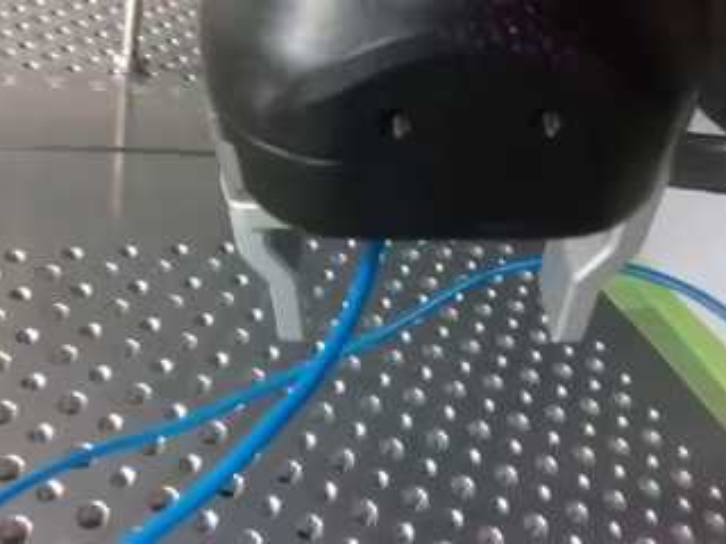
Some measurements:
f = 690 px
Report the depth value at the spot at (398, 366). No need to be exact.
28 centimeters or so.
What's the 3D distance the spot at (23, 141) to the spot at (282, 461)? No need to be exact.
roughly 19 centimeters
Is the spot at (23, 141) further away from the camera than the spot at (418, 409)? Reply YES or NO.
YES.
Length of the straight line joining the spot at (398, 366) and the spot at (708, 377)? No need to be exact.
Roughly 17 centimeters.
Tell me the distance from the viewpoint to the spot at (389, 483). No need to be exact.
I'd say 24 centimeters.
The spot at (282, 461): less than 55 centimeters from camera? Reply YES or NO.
YES.
